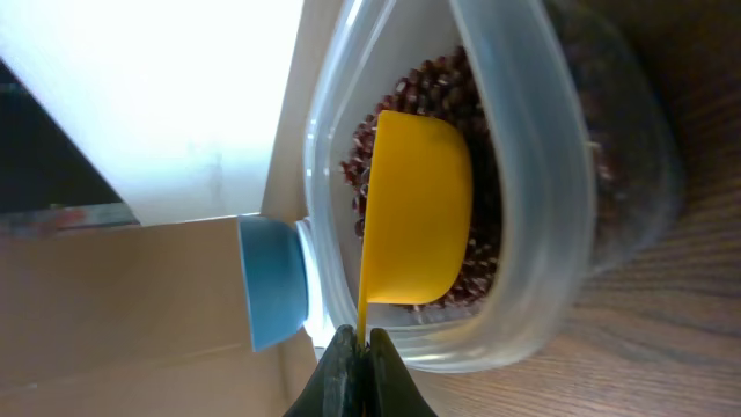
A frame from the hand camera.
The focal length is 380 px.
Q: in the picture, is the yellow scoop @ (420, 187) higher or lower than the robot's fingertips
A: higher
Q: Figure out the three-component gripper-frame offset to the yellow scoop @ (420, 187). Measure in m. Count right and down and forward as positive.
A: [+0.015, -0.033, +0.024]
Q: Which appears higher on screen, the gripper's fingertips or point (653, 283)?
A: point (653, 283)
